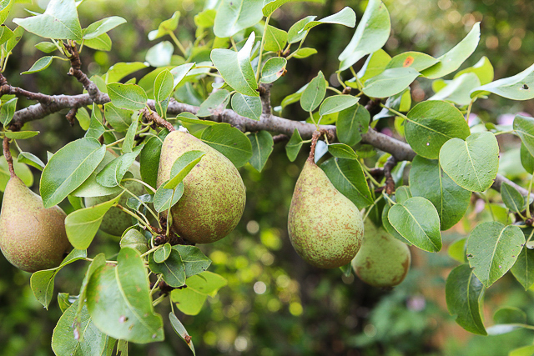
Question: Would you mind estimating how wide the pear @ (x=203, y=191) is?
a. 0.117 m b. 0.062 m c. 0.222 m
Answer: b

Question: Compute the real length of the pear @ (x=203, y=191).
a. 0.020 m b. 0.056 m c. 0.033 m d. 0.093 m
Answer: d

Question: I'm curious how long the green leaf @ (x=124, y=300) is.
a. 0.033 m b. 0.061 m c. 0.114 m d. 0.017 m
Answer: b

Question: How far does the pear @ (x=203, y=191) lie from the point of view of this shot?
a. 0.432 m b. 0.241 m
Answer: a

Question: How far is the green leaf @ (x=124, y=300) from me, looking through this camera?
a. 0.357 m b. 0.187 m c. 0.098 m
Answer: a

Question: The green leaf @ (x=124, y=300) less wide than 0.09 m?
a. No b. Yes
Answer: b

